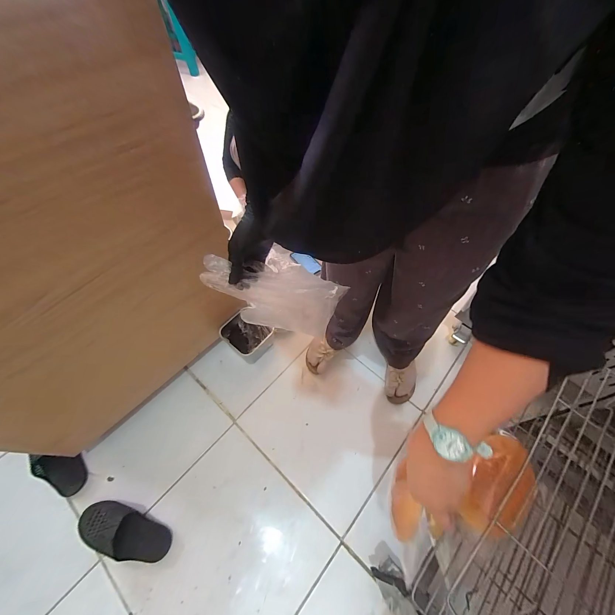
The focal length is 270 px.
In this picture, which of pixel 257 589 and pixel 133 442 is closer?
pixel 257 589

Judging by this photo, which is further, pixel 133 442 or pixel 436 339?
pixel 436 339

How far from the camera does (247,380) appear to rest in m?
0.874

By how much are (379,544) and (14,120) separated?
1006mm

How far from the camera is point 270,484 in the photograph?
0.726m

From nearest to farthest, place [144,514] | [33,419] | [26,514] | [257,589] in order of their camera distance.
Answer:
[33,419]
[257,589]
[144,514]
[26,514]

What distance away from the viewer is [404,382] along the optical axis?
851mm

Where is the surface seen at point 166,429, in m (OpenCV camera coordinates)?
(-0.422, 0.365, 0.813)

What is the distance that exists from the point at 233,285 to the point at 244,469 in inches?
22.52

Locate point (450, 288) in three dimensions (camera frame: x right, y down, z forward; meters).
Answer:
(0.285, -0.037, 0.540)

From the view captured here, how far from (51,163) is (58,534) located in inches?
41.80

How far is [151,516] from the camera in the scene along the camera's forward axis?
0.675 metres

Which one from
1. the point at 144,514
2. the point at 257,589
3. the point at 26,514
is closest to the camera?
the point at 257,589

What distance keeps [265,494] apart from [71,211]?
29.22 inches

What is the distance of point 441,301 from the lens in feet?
1.906

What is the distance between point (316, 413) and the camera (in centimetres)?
82.2

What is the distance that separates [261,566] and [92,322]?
659mm

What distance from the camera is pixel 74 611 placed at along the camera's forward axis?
0.596 meters

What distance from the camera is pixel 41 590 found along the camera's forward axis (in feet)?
2.444

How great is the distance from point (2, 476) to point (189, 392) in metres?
0.498

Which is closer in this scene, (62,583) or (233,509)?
(233,509)

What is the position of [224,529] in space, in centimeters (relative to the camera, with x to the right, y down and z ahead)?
(-20.6, 55.0, 67.1)

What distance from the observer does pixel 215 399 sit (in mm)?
835
